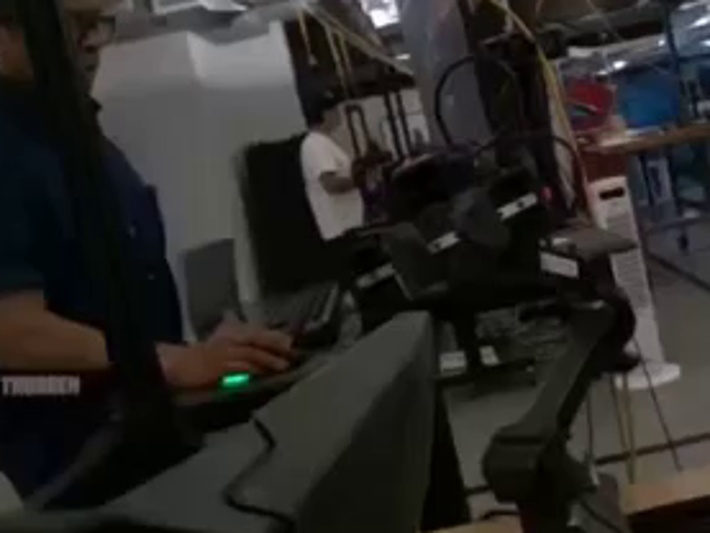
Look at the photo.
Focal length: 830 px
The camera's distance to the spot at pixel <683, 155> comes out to 5.04 metres.
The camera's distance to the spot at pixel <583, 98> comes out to 5.06 metres.
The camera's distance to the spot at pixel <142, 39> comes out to 5.33 metres.
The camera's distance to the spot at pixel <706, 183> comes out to 4.99 metres.
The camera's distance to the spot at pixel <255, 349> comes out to 1.31 metres.
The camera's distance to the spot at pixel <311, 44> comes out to 5.33 metres.
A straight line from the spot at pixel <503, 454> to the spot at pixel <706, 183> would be 4.69 metres long.
